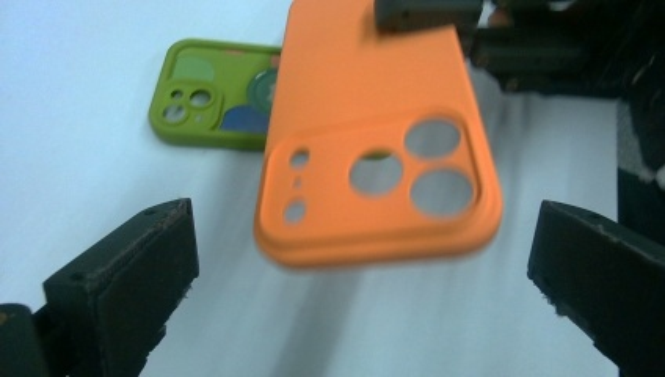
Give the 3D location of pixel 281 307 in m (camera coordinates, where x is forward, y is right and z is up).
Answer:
(0.173, -0.026, -0.060)

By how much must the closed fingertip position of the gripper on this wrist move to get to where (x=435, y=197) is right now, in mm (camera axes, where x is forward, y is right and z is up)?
(96, 54, 2)

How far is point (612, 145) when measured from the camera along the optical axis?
0.244 metres

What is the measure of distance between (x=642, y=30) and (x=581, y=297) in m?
0.127

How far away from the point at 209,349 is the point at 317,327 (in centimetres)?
5.3

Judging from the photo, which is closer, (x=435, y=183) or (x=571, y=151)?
(x=435, y=183)

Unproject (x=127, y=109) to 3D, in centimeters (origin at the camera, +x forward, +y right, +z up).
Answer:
(21.0, -12.7, 4.9)

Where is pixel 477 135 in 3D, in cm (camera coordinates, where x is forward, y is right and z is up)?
(10.3, 4.4, 1.6)

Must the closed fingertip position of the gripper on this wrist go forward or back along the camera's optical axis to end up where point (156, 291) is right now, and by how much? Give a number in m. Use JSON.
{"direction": "back", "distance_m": 0.043}

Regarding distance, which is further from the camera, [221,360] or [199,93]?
[199,93]

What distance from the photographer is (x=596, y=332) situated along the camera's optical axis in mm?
71

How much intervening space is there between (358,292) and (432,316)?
41 millimetres

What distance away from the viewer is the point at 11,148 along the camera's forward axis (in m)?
0.191

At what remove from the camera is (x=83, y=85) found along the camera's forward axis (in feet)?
0.699

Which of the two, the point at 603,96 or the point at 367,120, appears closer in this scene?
the point at 367,120

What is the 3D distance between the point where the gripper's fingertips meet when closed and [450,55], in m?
0.066

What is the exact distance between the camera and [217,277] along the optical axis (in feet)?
0.576

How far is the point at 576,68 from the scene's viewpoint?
156 millimetres

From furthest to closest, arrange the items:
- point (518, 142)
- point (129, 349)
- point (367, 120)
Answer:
point (518, 142)
point (367, 120)
point (129, 349)

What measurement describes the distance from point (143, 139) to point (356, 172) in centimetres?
13.0

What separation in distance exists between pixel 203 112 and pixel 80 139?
73 mm

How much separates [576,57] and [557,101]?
0.120m

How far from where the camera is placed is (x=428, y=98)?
11.4cm

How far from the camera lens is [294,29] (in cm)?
14.7

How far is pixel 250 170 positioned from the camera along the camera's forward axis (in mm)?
202

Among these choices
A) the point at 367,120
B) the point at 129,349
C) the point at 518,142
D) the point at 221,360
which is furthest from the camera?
the point at 518,142

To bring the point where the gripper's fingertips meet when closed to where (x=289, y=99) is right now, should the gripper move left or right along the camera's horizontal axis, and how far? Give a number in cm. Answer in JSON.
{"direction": "left", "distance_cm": 2.5}
